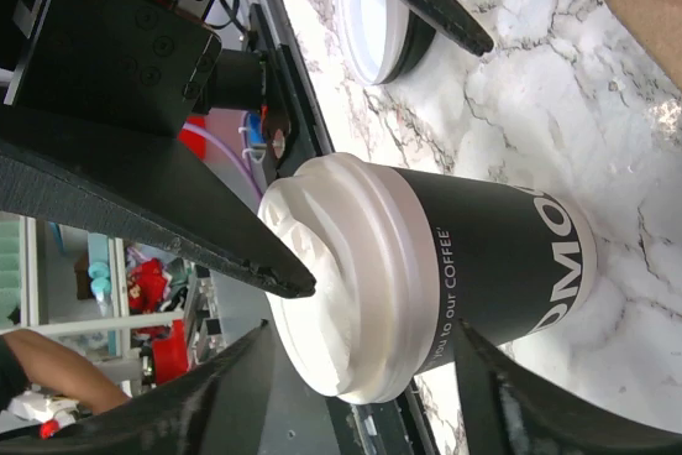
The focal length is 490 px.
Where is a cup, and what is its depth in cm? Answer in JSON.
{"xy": [410, 252], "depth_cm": 14.5}
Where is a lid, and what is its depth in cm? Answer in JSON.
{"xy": [372, 21], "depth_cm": 32.4}
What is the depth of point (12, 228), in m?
2.04
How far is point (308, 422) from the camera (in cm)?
52.4
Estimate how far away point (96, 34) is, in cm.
12.8
